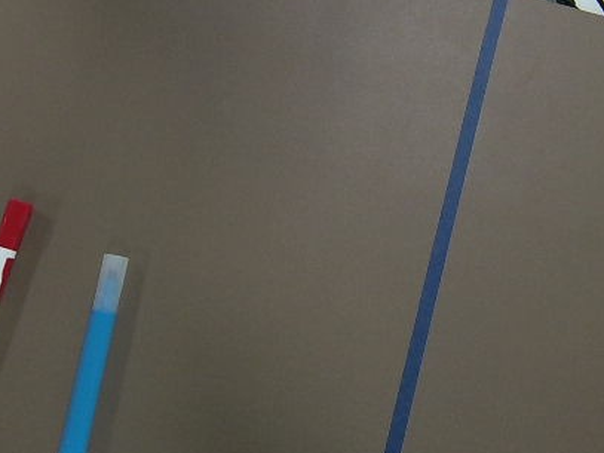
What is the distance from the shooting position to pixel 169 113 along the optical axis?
45.2 centimetres

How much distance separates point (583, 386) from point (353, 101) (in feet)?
0.783

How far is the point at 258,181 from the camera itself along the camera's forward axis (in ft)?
1.479

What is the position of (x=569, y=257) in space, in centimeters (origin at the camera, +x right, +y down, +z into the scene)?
(17.7, 2.0, 46.0)

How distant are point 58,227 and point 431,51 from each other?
0.276m

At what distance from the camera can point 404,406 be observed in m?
0.440

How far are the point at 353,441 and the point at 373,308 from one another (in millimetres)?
84

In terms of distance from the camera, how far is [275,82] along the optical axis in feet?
1.509

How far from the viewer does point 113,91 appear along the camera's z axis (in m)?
0.451

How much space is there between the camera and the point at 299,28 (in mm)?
466

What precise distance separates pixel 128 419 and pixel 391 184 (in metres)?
0.225

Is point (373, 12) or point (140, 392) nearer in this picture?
point (140, 392)

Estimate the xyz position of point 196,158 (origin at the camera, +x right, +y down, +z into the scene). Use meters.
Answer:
(-0.070, -0.045, 0.450)

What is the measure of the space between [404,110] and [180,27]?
163 millimetres

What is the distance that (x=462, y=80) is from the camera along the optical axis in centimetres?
46.9

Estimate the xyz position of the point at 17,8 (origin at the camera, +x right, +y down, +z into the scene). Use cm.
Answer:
(-19.3, -14.8, 45.3)

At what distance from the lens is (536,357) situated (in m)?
0.450

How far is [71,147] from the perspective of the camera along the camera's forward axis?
445mm

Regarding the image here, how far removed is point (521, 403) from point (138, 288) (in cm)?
25.5

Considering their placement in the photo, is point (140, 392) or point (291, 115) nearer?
point (140, 392)

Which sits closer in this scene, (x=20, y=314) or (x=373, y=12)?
(x=20, y=314)
